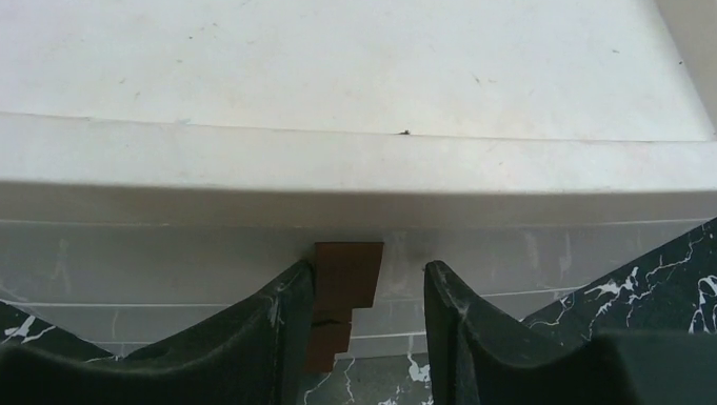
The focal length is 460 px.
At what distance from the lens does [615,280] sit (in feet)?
1.25

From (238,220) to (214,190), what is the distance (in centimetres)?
1.6

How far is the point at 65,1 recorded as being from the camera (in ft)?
0.47

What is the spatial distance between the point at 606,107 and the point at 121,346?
0.861 feet

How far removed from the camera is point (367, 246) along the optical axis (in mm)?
134

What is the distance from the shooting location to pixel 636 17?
0.531ft

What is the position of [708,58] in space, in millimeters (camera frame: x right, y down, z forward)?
(118, -49, 147)

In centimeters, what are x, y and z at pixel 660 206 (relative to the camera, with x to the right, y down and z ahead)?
(8.8, 0.1, 12.6)

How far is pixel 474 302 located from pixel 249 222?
0.194ft

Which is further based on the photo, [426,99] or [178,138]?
[426,99]

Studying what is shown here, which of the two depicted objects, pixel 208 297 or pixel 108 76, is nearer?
pixel 108 76

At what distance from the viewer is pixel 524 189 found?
0.11m

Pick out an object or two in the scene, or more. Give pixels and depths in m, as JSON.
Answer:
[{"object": "stacked brown handles", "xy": [347, 276], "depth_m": 0.146}]

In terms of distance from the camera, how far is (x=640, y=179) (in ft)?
0.38

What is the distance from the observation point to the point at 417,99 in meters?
0.14

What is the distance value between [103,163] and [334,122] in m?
0.06

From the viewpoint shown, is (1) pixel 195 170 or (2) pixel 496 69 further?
(2) pixel 496 69

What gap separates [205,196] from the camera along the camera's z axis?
0.10 metres
